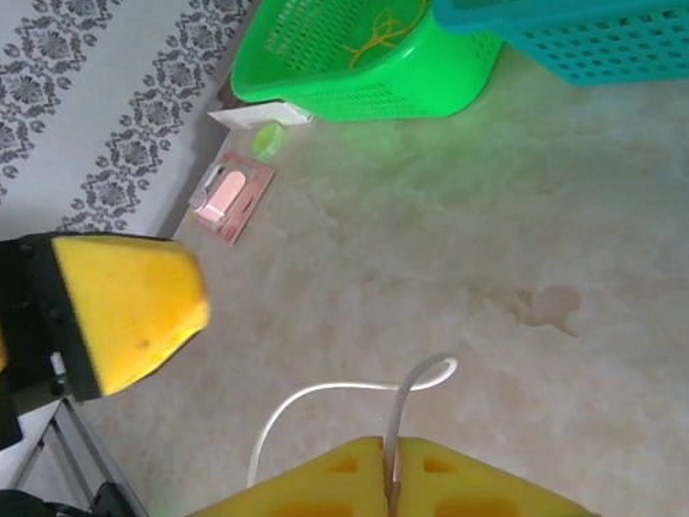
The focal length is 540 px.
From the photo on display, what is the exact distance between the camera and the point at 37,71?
0.63m

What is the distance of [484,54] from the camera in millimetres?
386

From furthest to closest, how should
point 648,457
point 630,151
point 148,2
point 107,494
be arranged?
point 148,2 > point 107,494 > point 630,151 > point 648,457

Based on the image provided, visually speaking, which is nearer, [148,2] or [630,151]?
[630,151]

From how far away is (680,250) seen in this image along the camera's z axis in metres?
0.26

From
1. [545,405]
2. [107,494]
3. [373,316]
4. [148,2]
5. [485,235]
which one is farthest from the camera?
[148,2]

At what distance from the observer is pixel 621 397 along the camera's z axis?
250 mm

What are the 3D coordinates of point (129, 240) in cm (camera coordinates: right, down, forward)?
(-7.0, -0.6, 18.2)

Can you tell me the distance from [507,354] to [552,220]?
0.09 meters

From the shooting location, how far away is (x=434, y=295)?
1.171 ft

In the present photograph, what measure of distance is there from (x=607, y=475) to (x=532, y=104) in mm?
244

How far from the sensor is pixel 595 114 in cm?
32.7

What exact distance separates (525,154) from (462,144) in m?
0.06

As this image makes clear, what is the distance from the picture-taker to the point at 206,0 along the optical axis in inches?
28.54

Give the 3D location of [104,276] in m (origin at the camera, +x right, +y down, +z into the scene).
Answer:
(-0.078, 0.006, 0.180)

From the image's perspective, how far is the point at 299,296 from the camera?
1.509 feet

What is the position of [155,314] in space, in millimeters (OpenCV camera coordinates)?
(-60, 18, 176)

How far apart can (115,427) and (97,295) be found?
46.4 centimetres

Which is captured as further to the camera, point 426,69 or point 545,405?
point 426,69

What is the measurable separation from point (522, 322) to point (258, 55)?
14.26 inches

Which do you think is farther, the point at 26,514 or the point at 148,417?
the point at 148,417

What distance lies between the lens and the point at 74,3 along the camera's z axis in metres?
0.64

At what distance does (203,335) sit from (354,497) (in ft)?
1.61
